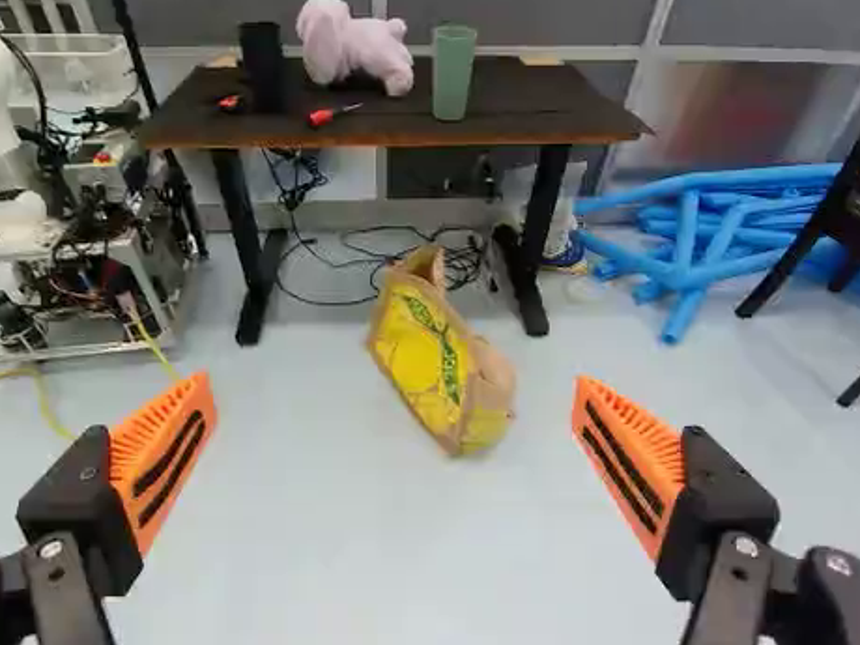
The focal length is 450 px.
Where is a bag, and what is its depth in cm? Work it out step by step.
Pixel: (455, 382)
Opposite edges: (389, 273), (491, 443)
Apparent size = √((491 - 389)² + (443 - 273)²) = 198 px
Physical size ≈ 46.5 cm
Depth = focal length · physical size / apparent size = 450 · 46.5 / 198 = 105.7 cm
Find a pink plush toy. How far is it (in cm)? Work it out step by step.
Pixel: (343, 45)
Opposite edges: (297, 35), (409, 53)
Apparent size = √((409 - 297)² + (53 - 35)²) = 113 px
Physical size ≈ 26.0 cm
Depth = focal length · physical size / apparent size = 450 · 26.0 / 113 = 103.5 cm
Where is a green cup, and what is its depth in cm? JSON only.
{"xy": [455, 42], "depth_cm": 86.2}
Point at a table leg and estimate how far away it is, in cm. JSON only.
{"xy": [533, 242], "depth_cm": 136.5}
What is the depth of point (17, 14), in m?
2.725
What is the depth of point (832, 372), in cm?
127.7
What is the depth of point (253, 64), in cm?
92.2
